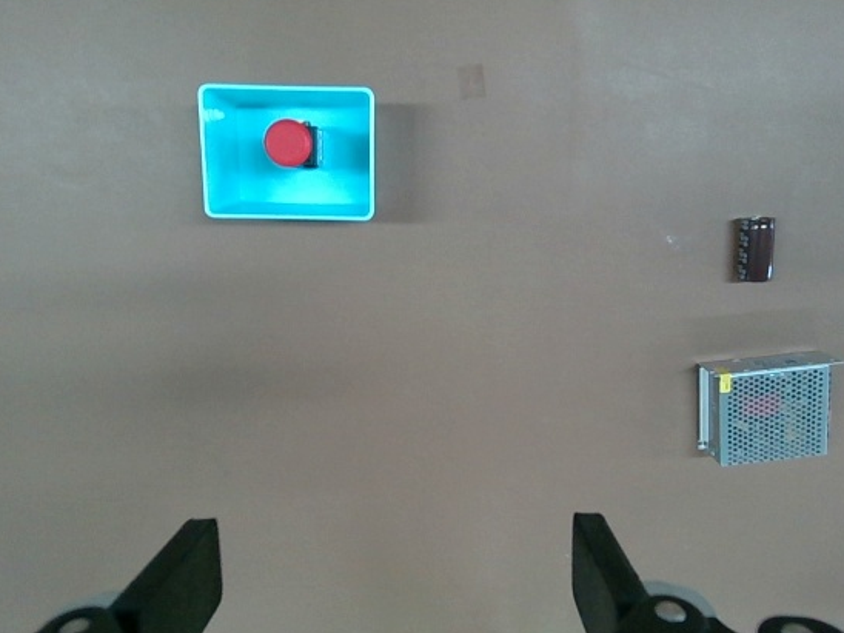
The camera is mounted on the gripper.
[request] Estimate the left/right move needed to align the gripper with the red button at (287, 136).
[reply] Roughly 112 mm left.
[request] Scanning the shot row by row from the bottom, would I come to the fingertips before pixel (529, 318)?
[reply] Yes.
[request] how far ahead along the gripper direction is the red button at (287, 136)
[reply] About 336 mm.
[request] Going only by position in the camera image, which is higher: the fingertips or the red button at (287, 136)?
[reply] The red button at (287, 136) is higher in the camera image.
